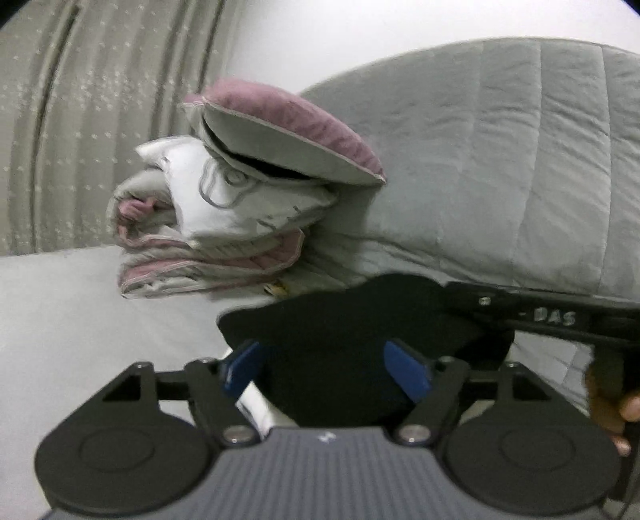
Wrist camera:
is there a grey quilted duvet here Yep.
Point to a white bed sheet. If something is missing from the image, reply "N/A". (80, 320)
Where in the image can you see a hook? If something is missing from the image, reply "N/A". N/A
